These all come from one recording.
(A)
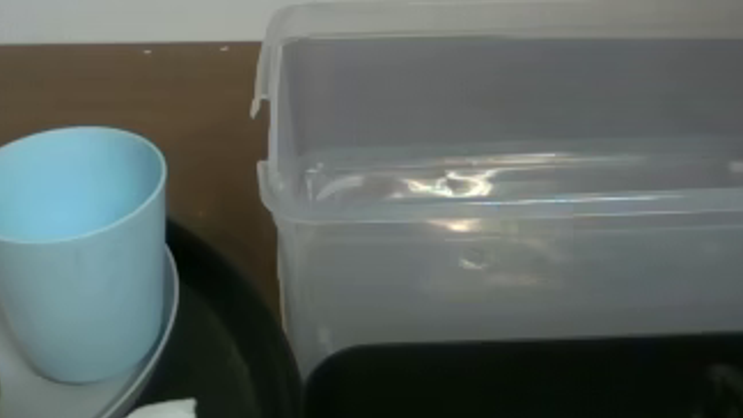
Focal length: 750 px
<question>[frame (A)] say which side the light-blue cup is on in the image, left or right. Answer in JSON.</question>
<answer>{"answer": "left"}</answer>
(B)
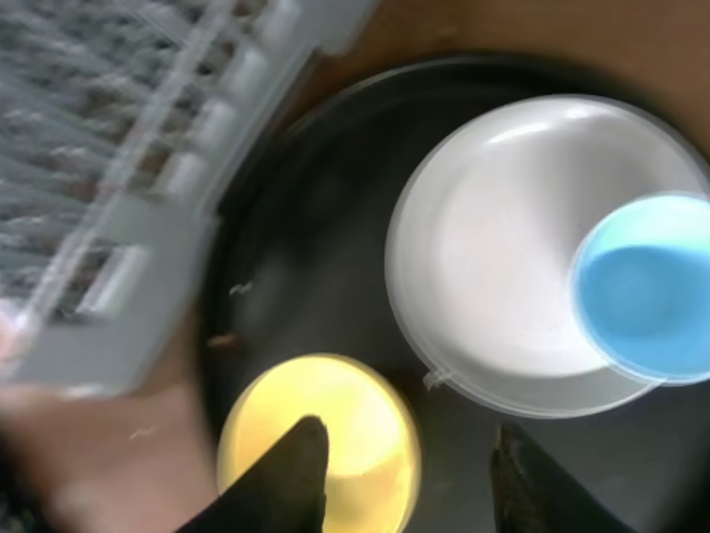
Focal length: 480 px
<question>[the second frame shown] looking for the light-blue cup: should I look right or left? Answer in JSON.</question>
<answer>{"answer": "right"}</answer>
